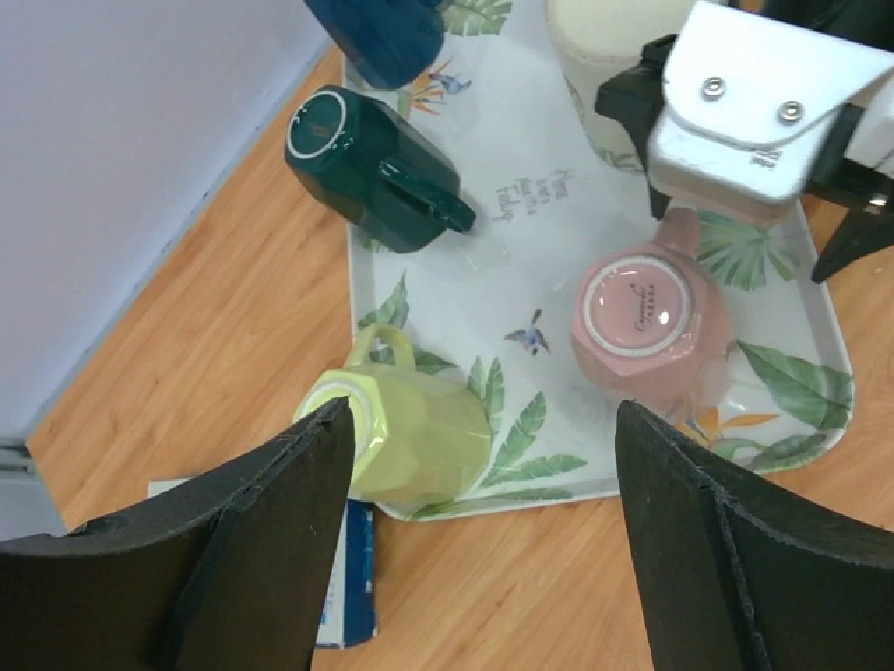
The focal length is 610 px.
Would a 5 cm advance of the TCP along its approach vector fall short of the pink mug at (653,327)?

Yep

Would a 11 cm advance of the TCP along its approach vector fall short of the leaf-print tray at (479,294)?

Yep

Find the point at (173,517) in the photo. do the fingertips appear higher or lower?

Higher

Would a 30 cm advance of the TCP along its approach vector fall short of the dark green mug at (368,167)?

Nope

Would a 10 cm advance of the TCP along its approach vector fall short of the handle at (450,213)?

Yep

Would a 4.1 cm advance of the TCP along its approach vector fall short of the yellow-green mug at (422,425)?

Yep

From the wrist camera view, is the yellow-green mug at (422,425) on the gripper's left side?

Yep

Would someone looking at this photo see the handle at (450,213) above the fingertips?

Yep

